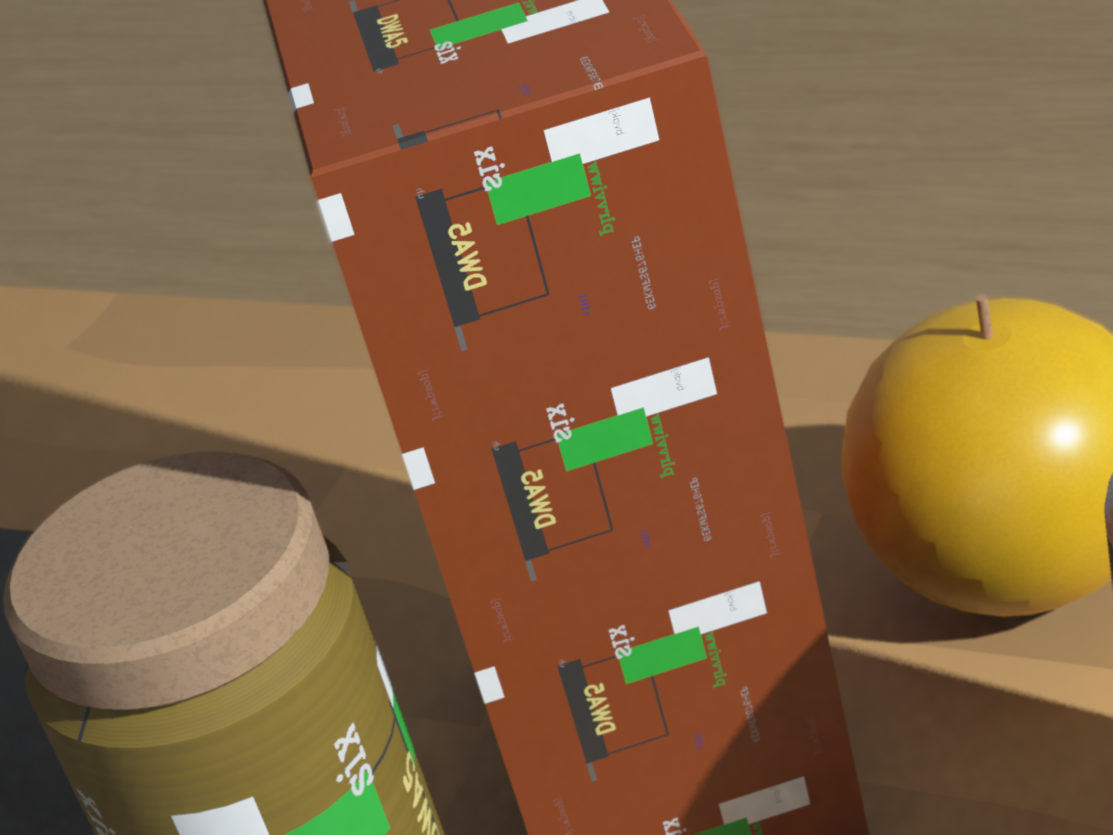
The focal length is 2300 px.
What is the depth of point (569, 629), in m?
0.43
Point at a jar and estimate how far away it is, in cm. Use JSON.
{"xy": [211, 660], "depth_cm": 40.0}
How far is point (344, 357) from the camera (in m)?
0.67
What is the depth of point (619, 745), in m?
0.45
